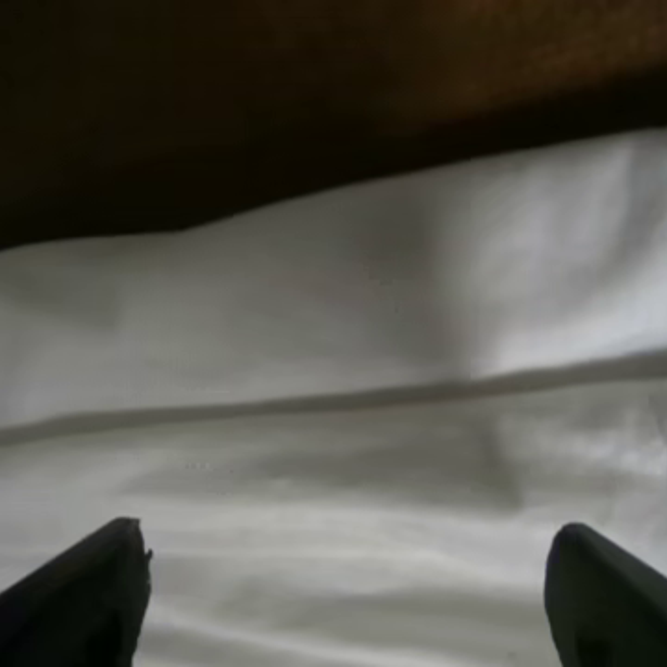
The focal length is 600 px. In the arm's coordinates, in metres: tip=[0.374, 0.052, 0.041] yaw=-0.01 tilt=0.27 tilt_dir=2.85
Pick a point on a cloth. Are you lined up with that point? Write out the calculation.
Cloth: at (601, 332)
Going straight down, the gripper lands at: (406, 401)
Error right in the picture ≈ 0.042 m
Error up in the picture ≈ 0.020 m
Picture right, in the arm's axes = (cos(yaw), sin(yaw)) = (cos(-0.01), sin(-0.01)) = (1.000, -0.010)
Picture up, in the arm's axes = (-sin(yaw), cos(yaw)) = (0.010, 1.000)
Move = error right · picture right + error up · picture up = 0.042 · (1.000, -0.010) + 0.020 · (0.010, 1.000) = (0.042, 0.020) m
Goal = tip + move = (0.374, 0.052) + (0.042, 0.020) = (0.416, 0.072) m
Distance to move = √(0.042² + 0.020²) = 0.047 m
Lined up (within 0.02 m)? 0.047 ≥ 0.02, so no
